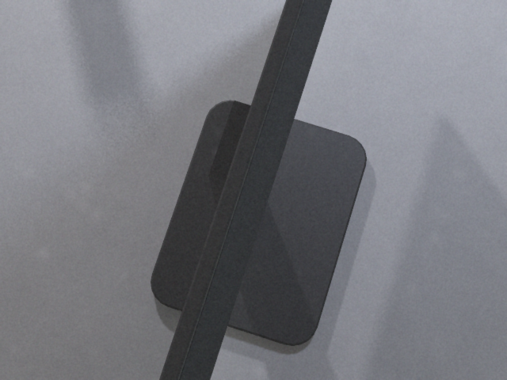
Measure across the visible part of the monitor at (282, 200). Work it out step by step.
Physical span ≈ 16.9 cm
Endpoints: (187, 172), (349, 220)
Apparent span = sqrt((349 - 187)^2 + (220 - 172)^2) = 169 px
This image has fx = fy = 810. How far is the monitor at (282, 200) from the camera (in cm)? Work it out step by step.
Distance = focal length * physical span / apparent span = 810 * 16.9 / 169 = 81.0 cm
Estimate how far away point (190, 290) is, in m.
0.38
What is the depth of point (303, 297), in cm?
79.3
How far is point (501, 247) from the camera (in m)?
0.81
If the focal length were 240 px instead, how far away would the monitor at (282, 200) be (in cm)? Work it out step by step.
Distance = focal length * physical span / apparent span = 240 * 16.9 / 169 = 24.0 cm
